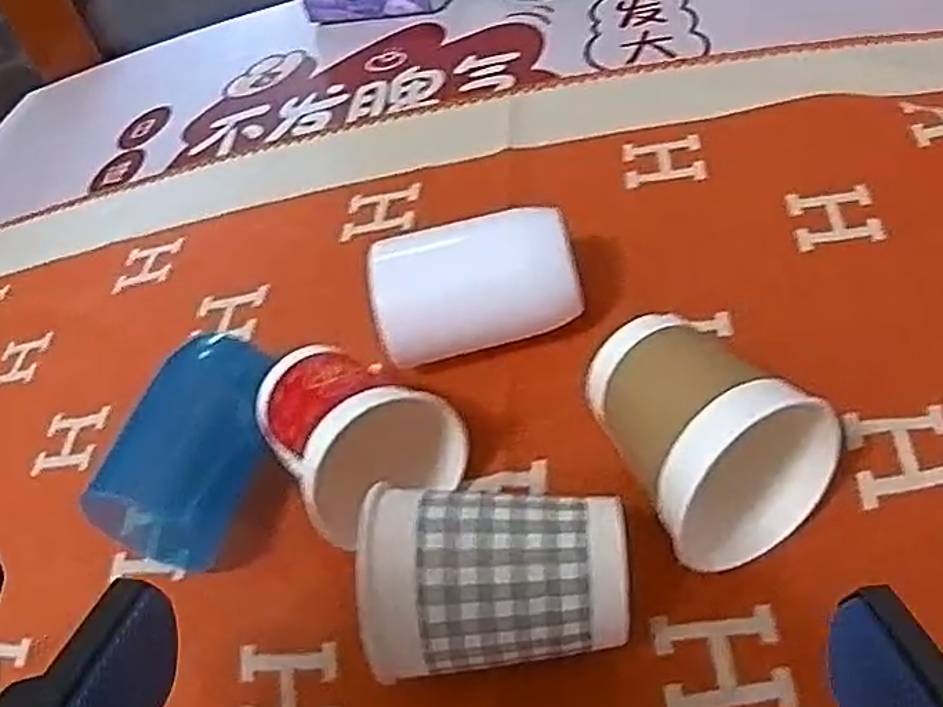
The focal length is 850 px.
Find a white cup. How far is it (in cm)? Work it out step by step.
Pixel: (474, 285)
Edge pixels: (371, 310), (575, 261)
Size in pixels = sqrt((575 - 371)^2 + (310 - 261)^2) = 210 px
Actual size: about 9.9 cm
Depth = focal length * actual size / size in pixels = 850 * 9.9 / 210 = 40.1 cm
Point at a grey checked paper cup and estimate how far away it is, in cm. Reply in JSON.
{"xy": [492, 582], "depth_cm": 27.8}
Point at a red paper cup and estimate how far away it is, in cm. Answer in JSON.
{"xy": [352, 437], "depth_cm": 33.3}
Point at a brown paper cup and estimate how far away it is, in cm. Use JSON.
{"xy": [706, 437], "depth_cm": 28.5}
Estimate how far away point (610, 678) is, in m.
0.305
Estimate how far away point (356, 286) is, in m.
0.491
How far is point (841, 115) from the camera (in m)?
0.486
